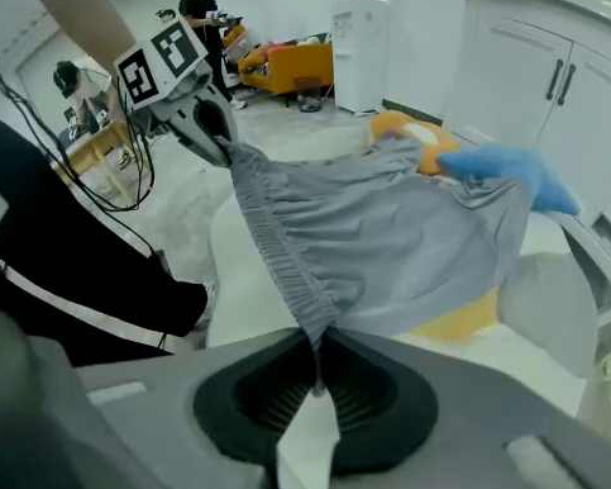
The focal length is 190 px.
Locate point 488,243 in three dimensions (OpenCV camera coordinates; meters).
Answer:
(0.282, 0.002, 0.222)

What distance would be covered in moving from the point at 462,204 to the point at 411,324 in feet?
0.799

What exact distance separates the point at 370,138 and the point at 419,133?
150 millimetres

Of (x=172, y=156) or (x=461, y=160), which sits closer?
(x=461, y=160)

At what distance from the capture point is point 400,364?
6.2 centimetres

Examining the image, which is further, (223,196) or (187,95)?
(223,196)

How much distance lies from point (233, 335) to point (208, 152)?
0.822 ft

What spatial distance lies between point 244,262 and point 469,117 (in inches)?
32.80

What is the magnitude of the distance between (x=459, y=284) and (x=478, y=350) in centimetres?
8.6

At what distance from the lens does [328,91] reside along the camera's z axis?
149.9cm

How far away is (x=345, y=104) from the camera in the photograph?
1271 millimetres

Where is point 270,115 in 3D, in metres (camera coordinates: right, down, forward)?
(-0.319, -1.096, 1.443)

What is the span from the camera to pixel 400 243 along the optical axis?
0.788 ft

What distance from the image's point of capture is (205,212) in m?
0.752

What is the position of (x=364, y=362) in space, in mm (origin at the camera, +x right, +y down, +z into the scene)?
(24, 49, 69)

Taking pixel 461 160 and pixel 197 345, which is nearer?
pixel 461 160

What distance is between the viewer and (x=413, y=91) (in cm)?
94.5

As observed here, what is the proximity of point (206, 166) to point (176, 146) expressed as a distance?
29.08 inches

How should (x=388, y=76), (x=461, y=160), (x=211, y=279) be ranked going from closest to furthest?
(x=461, y=160)
(x=211, y=279)
(x=388, y=76)

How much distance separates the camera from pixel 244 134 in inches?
48.80

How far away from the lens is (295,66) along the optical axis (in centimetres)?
121.0

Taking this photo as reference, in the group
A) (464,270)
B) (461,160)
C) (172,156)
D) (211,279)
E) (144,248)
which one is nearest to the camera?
(464,270)

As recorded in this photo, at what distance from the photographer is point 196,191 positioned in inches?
33.76
